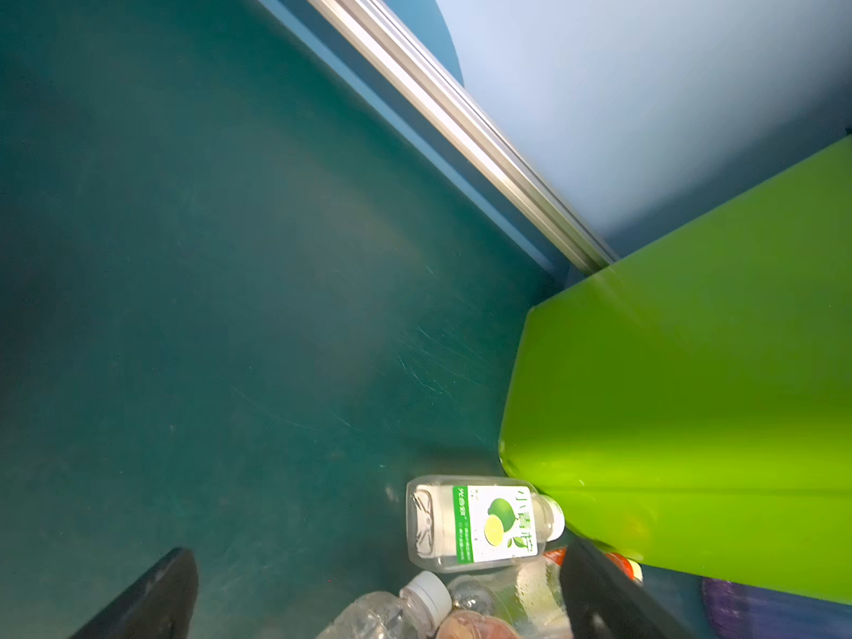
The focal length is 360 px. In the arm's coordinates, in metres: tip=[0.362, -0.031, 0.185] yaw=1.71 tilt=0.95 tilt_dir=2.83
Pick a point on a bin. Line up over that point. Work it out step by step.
Bin: at (732, 361)
Spot straight below the gripper: (232, 521)
Error right in the picture ≈ 0.262 m
Error up in the picture ≈ 0.089 m
Picture right, in the arm's axes = (cos(yaw), sin(yaw)) = (cos(1.71), sin(1.71)) = (-0.139, 0.990)
Picture up, in the arm's axes = (-sin(yaw), cos(yaw)) = (-0.990, -0.139)
Move = error right · picture right + error up · picture up = 0.262 · (-0.139, 0.990) + 0.089 · (-0.990, -0.139) = (-0.125, 0.247) m
Target = tip + move = (0.362, -0.031) + (-0.125, 0.247) = (0.237, 0.216) m
Length of the move = √((-0.125)² + 0.247²) = 0.277 m
Lined up before moving (within 0.02 m)? 0.277 ≥ 0.02, so no
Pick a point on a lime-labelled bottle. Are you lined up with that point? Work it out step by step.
Lime-labelled bottle: at (480, 522)
Spot straight below the gripper: (232, 521)
Error right in the picture ≈ 0.180 m
Error up in the picture ≈ -0.006 m
Picture right, in the arm's axes = (cos(yaw), sin(yaw)) = (cos(1.71), sin(1.71)) = (-0.139, 0.990)
Picture up, in the arm's axes = (-sin(yaw), cos(yaw)) = (-0.990, -0.139)
Move = error right · picture right + error up · picture up = 0.180 · (-0.139, 0.990) + (-0.006) · (-0.990, -0.139) = (-0.019, 0.179) m
Target = tip + move = (0.362, -0.031) + (-0.019, 0.179) = (0.343, 0.148) m
Length of the move = √((-0.019)² + 0.179²) = 0.180 m
Lined up (within 0.02 m)? 0.180 ≥ 0.02, so no
